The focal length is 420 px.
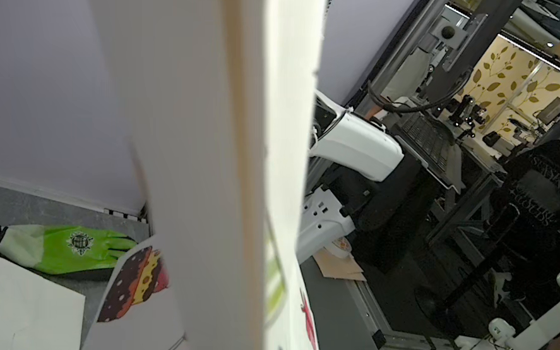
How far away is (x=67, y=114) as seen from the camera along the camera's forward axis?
2.250 feet

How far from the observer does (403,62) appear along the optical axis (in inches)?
32.75

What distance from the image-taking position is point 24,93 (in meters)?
0.64

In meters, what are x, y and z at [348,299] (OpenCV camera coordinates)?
(0.149, 0.262, 1.032)

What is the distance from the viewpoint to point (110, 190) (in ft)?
2.62

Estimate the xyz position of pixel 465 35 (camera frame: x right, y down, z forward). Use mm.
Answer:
(321, -232, 761)

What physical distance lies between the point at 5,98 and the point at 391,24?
689 mm

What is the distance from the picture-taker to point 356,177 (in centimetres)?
57.8

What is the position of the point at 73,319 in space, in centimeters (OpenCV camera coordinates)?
(-29.3, 18.8, 59.6)

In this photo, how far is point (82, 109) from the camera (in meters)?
0.69

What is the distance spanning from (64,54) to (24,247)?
282 millimetres

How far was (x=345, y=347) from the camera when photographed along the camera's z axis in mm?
907

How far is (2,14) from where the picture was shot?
22.30 inches

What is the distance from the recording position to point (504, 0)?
69.7cm

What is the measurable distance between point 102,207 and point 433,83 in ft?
2.15
